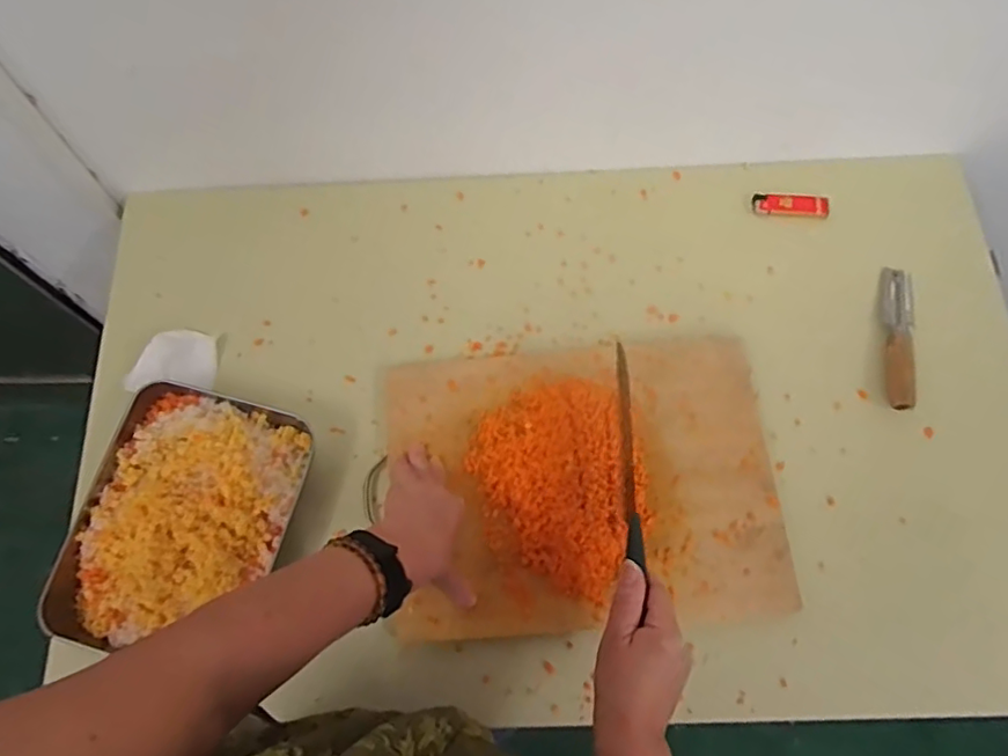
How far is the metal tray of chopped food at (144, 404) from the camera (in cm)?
63.4
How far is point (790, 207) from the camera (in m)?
0.74
